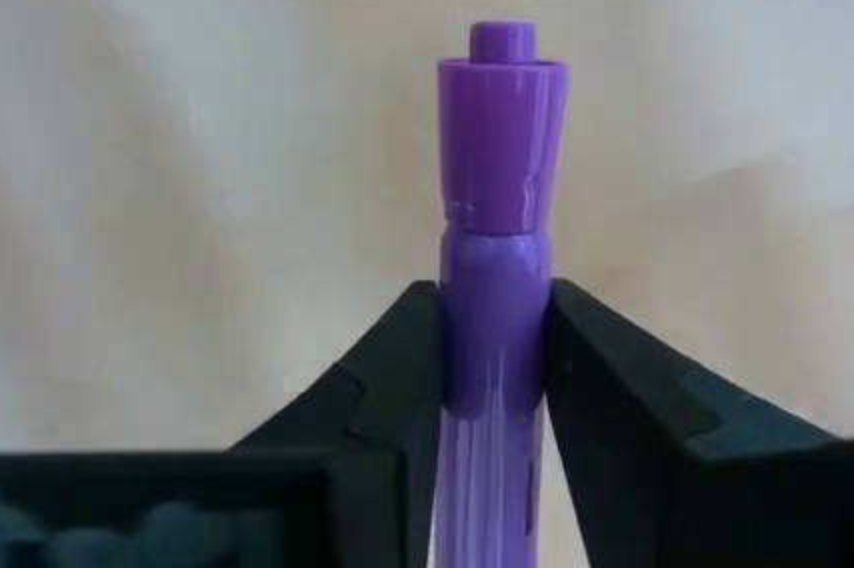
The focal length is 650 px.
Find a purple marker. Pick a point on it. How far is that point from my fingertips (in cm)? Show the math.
Where the fingertips would meet: at (504, 313), depth ≈ 10.9 cm
Purple marker: at (505, 87), depth ≈ 8.6 cm
Ahead = object depth − fingertip depth = 8.6 − 10.9 = -2.3 cm
Right of the fingertips ≈ -0.2 cm
Down from the fingertips ≈ -3.4 cm
Distance = √(ahead² + right² + down²) = √((-2.3)² + (-0.2)² + (-3.4)²) = 4.1 cm
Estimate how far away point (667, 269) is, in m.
0.170
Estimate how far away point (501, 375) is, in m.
0.093
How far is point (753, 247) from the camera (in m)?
0.170
